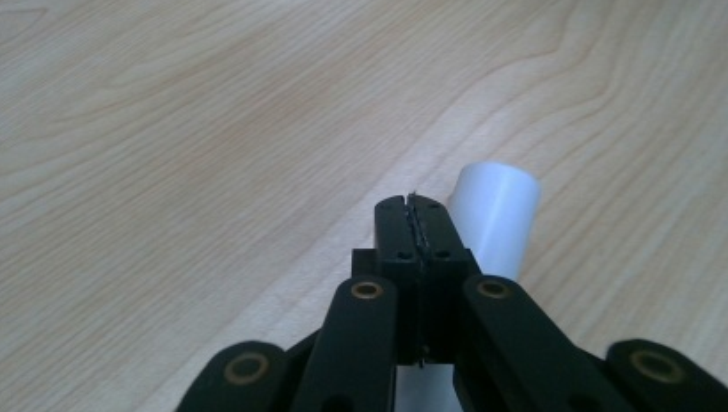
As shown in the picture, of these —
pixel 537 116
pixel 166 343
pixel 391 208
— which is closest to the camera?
pixel 391 208

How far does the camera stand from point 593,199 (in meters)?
0.133

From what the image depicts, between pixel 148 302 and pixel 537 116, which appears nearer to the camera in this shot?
pixel 148 302

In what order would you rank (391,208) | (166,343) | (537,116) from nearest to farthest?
(391,208) → (166,343) → (537,116)

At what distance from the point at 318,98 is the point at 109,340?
4.21 inches

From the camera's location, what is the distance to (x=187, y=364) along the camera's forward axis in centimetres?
11.7

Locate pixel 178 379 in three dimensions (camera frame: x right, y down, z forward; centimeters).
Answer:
(-5.6, 5.2, 11.6)

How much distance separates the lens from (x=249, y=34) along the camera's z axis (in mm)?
156

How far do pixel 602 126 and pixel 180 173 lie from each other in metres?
0.156

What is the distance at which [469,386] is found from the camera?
72 millimetres

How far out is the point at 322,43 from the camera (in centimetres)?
15.4

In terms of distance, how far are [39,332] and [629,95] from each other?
0.726 ft

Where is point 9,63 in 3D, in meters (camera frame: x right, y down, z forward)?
(-0.139, -0.056, 0.152)

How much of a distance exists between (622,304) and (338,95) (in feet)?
0.397

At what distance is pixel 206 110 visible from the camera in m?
0.145

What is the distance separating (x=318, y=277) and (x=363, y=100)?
68 mm

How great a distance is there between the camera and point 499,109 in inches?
5.70

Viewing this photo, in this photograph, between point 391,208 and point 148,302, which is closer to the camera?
point 391,208

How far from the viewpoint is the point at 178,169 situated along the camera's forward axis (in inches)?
5.41

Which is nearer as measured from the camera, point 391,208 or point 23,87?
point 391,208

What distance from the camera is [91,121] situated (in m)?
0.144

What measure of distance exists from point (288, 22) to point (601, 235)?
0.469 feet

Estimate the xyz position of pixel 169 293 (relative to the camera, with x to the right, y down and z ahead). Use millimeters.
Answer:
(-63, 28, 124)
